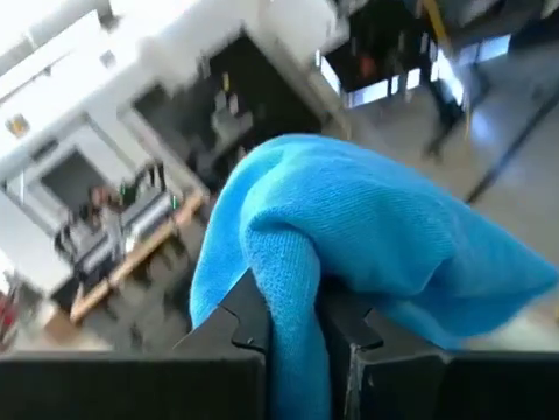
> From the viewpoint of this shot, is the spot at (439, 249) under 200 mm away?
yep
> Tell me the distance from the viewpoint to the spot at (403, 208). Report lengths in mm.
I'd say 92 mm.
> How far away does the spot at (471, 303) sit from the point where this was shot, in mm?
I'd estimate 116 mm.
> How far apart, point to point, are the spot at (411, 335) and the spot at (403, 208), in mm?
My estimate is 35 mm.
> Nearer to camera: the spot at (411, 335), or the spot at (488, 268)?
The nearer one is the spot at (411, 335).
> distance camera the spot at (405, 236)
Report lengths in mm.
Approximately 93 mm.
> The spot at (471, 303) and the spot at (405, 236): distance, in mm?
I get 41 mm.
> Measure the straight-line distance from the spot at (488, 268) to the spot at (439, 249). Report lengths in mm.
That's roughly 25 mm.
